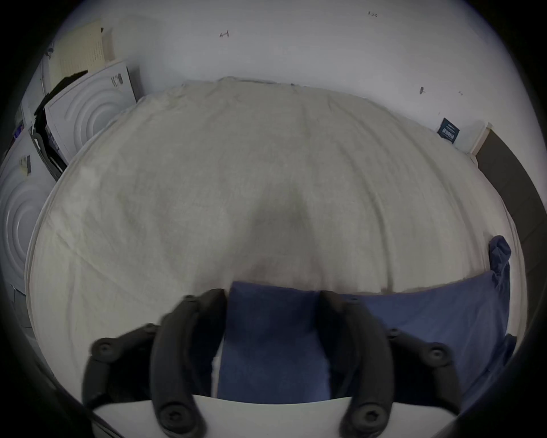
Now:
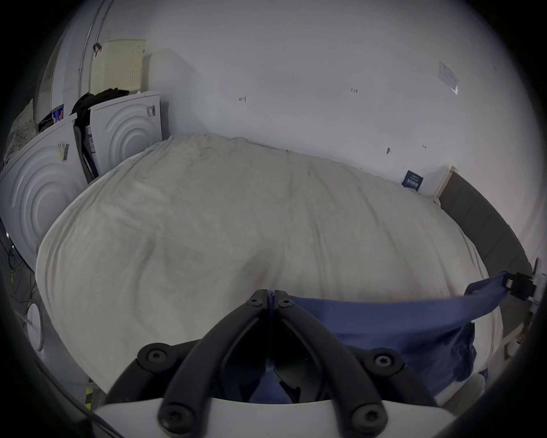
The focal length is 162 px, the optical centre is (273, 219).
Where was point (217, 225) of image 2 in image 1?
[148, 218]
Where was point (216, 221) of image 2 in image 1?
[148, 209]
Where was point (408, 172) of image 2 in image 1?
[444, 120]
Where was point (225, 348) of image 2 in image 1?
on the gripper
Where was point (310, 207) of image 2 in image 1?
[348, 153]
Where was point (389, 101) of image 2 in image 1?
out of view
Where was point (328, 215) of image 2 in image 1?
[383, 170]
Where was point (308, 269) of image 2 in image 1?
hidden
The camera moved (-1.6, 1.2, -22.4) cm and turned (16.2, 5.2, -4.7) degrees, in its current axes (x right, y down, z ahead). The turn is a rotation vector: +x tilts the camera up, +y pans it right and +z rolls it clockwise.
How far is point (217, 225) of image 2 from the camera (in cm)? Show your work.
Match in image 1: (148, 218)
Lens distortion: too large to triangulate
Depth by eye ≈ 34.2 cm
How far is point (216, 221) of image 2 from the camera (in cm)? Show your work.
Match in image 1: (148, 209)
Lens distortion: too large to triangulate
Depth by eye ≈ 34.8 cm
